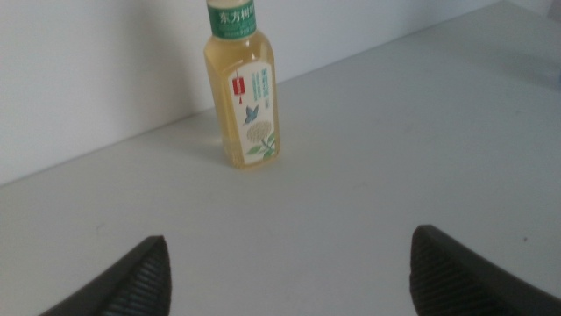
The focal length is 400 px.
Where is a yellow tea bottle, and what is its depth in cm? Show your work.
Location: (238, 52)
Edges: (211, 86), (274, 75)
Apparent size = √((274 - 211)² + (86 - 75)²) = 64 px
Real size ≈ 6.1 cm
Distance = focal length · real size / apparent size = 400 · 6.1 / 64 = 38.1 cm
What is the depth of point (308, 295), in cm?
33.2
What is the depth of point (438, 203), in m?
0.397
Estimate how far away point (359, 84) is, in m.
0.563
